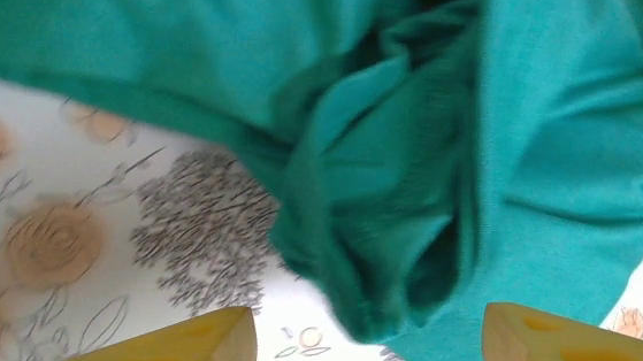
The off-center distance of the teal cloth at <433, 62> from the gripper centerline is 2.1 centimeters right.
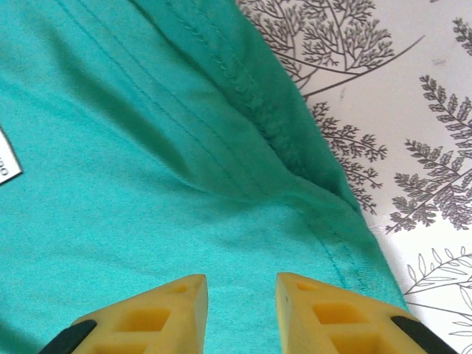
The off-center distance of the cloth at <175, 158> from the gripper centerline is 2.5 centimeters left.
